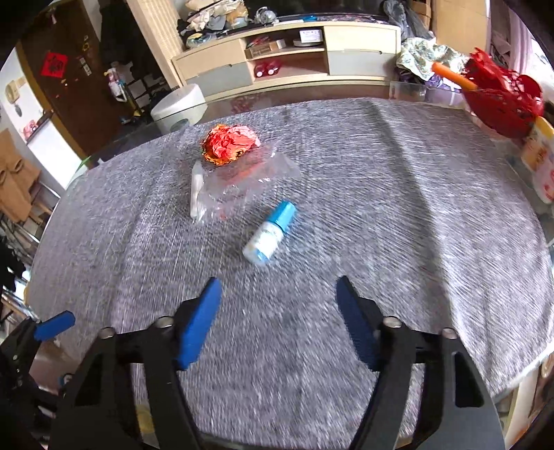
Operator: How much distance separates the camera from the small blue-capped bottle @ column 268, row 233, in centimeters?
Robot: The depth is 15.9 cm.
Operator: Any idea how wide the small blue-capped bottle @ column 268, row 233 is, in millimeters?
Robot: Something like 20 mm.
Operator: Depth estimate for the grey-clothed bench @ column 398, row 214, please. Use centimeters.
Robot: Looks like 16.3 cm.
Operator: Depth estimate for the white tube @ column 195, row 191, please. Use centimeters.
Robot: The camera is 21.9 cm from the white tube @ column 195, row 191.
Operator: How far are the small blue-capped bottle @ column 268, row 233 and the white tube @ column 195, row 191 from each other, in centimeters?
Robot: About 11.1 cm apart.
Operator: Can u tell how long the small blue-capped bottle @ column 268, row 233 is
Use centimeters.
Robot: I'd put the small blue-capped bottle @ column 268, row 233 at 5.9 cm.
